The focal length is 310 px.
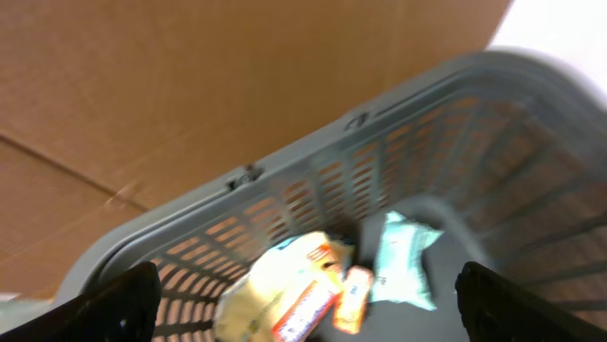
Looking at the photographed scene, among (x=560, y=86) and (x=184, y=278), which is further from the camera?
(x=184, y=278)

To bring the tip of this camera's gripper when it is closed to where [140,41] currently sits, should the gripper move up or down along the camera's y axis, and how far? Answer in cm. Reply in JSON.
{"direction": "up", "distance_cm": 13.2}

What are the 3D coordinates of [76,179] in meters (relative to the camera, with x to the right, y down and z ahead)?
(-0.228, 0.008, 0.303)

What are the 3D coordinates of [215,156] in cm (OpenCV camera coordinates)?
(-11.3, -1.9, 38.8)

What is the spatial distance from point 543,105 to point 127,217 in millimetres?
461

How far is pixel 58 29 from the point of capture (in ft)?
0.656

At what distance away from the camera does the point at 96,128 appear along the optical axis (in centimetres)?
27.0

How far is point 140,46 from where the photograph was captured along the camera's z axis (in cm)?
23.4

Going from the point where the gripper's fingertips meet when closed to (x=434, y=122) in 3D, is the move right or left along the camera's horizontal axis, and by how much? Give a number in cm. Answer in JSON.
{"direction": "right", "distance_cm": 13.0}

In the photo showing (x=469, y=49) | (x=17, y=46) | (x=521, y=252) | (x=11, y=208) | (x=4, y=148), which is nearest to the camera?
(x=17, y=46)

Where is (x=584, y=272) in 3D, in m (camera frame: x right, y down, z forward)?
(0.266, 0.096, 0.291)

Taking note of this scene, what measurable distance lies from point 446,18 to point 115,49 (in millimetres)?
392

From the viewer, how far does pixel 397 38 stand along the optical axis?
38.7cm

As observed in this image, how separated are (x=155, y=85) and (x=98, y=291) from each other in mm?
232

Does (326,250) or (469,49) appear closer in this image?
(326,250)

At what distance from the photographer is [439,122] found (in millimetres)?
312

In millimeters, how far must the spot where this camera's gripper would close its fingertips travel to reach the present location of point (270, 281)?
300

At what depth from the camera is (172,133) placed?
321mm

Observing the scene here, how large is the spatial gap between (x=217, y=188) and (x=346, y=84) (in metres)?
0.246

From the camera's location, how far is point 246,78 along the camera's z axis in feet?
1.026

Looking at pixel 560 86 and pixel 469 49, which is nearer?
pixel 560 86

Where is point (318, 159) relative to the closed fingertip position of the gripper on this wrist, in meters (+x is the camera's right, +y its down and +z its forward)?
(0.012, -0.044, 0.164)

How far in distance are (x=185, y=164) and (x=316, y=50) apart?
0.203m

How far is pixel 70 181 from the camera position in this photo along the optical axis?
0.302 m

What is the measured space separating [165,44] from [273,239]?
22.4 cm

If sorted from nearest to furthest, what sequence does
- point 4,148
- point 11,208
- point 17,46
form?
point 17,46, point 4,148, point 11,208

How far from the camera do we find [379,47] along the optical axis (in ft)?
1.252
